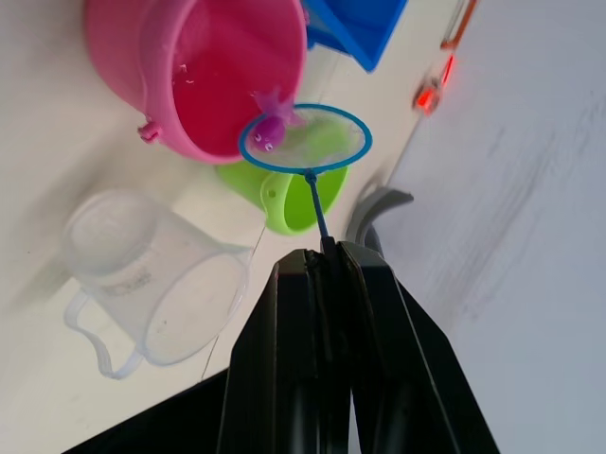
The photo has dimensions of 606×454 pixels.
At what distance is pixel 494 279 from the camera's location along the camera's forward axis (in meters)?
0.703

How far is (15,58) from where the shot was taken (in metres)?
0.183

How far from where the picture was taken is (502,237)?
0.693m

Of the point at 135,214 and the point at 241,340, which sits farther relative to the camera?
the point at 135,214

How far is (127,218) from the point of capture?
251 mm

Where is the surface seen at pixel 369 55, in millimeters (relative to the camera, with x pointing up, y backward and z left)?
(143, -311, -56)

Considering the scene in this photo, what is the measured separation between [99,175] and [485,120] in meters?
0.678

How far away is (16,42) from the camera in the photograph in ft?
0.591

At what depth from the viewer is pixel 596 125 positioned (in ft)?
2.016

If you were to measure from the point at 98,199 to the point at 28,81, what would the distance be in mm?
84

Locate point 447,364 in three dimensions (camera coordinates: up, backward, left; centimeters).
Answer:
(-2.3, -6.1, -2.4)

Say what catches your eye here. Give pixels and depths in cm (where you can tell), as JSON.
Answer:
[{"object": "small blue-rimmed net", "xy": [305, 137]}, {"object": "pink fish", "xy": [272, 127], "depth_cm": 20.1}]

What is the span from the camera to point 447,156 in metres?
0.730

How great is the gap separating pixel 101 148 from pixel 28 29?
0.244 ft

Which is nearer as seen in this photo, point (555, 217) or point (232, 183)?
point (232, 183)

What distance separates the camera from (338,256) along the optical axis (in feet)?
0.290

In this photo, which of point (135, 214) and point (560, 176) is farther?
point (560, 176)

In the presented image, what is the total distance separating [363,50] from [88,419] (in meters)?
0.416
